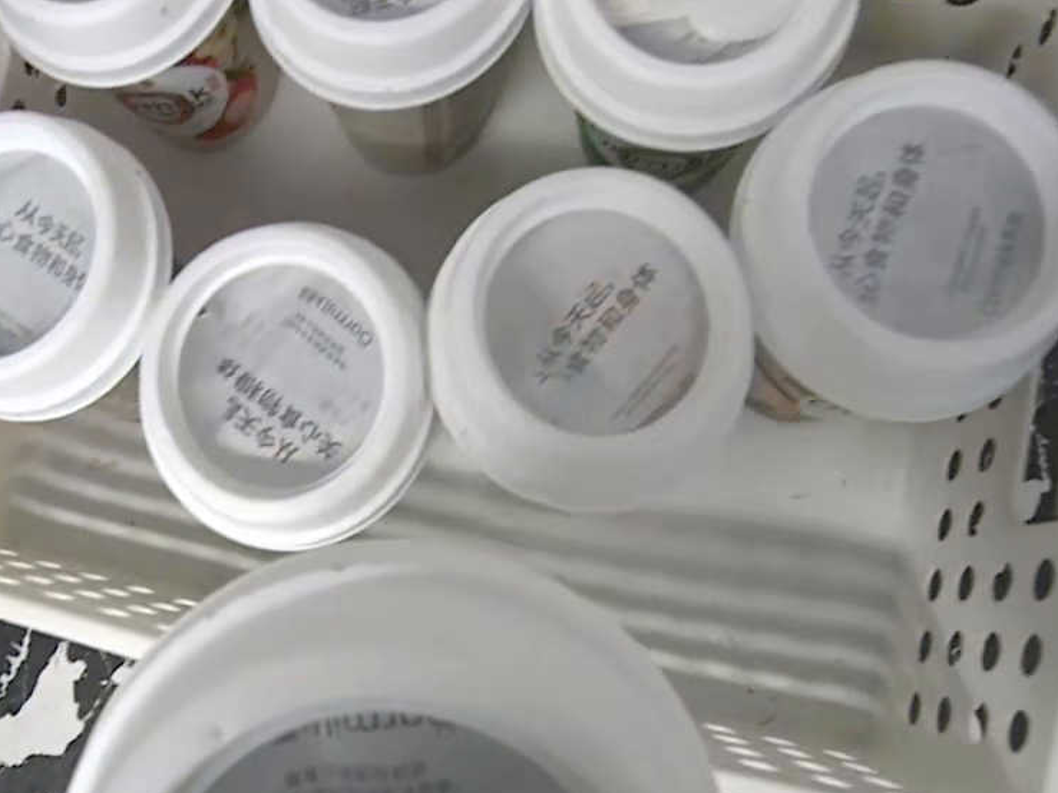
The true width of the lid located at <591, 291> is 69 mm.
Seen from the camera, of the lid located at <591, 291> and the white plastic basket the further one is the white plastic basket.
